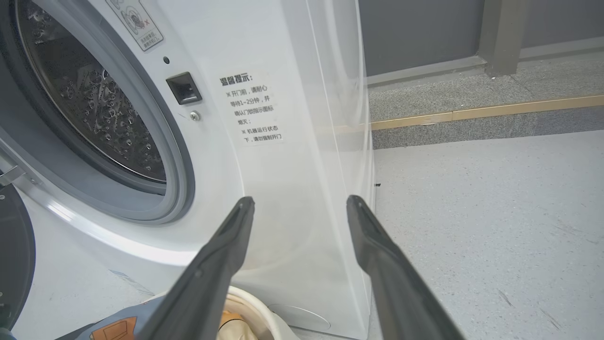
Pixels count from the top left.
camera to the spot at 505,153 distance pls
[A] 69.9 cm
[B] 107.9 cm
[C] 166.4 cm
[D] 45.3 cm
[A]
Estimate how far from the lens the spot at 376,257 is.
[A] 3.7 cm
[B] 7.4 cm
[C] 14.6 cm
[B]
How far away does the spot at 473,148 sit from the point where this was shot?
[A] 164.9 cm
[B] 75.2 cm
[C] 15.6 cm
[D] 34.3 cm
[B]
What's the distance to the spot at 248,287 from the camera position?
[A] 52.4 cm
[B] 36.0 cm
[B]
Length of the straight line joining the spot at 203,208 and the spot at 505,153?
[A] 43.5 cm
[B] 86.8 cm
[B]
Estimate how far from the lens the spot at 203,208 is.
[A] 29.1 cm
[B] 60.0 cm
[A]
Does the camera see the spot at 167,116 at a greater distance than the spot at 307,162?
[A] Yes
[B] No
[A]
